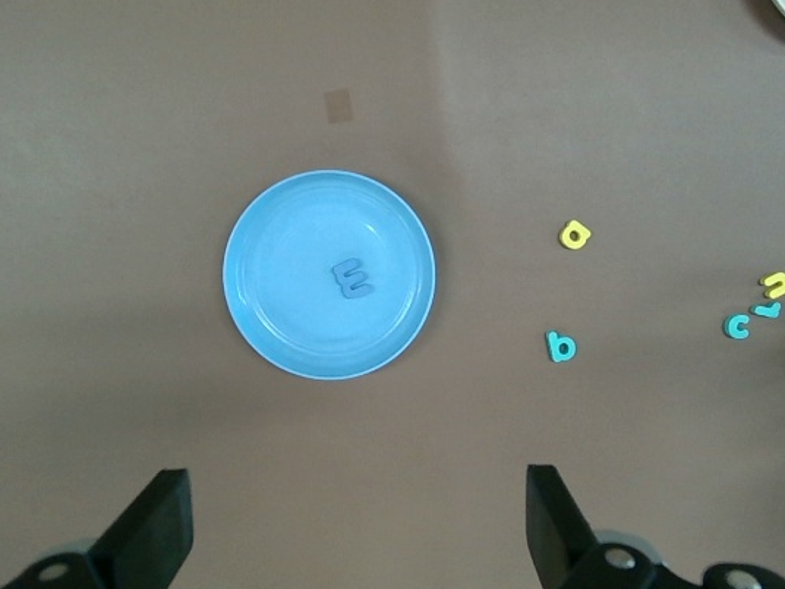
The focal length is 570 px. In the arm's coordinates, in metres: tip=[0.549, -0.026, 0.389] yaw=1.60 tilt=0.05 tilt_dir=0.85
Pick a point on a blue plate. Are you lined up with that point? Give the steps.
Blue plate: at (270, 220)
Where the gripper would land: (372, 278)
Gap right in the image ≈ -0.095 m
Gap up in the image ≈ 0.059 m
Image right, in the arm's axes = (cos(yaw), sin(yaw)) = (cos(1.60), sin(1.60)) = (-0.029, 1.000)
Image up, in the arm's axes = (-sin(yaw), cos(yaw)) = (-1.000, -0.029)
Move = gap right × image right + gap up × image up = -0.095 × (-0.029, 1.000) + 0.059 × (-1.000, -0.029) = (-0.056, -0.097) m
Target = tip + move = (0.549, -0.026) + (-0.056, -0.097) = (0.493, -0.123) m
Distance to move = √((-0.056)² + (-0.097)²) = 0.112 m
Lined up (within 0.02 m)? 0.112 ≥ 0.02, so no
